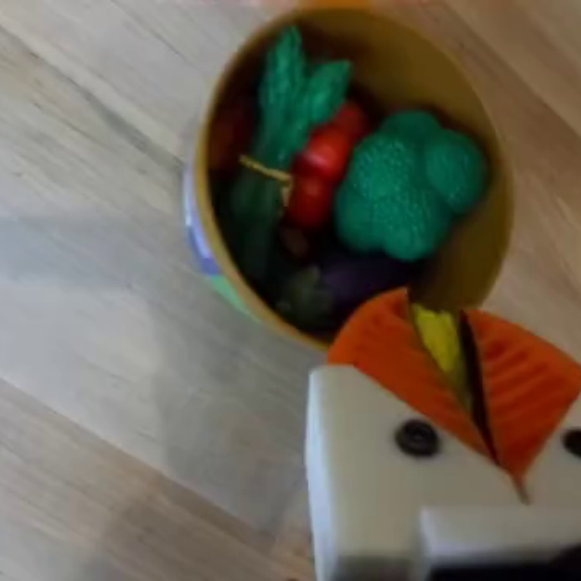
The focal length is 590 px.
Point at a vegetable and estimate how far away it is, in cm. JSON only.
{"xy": [410, 188], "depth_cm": 24.4}
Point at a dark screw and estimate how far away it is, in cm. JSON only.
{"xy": [418, 443], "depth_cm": 11.6}
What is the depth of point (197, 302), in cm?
30.8
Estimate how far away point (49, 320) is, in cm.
28.3
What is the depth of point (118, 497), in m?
0.291
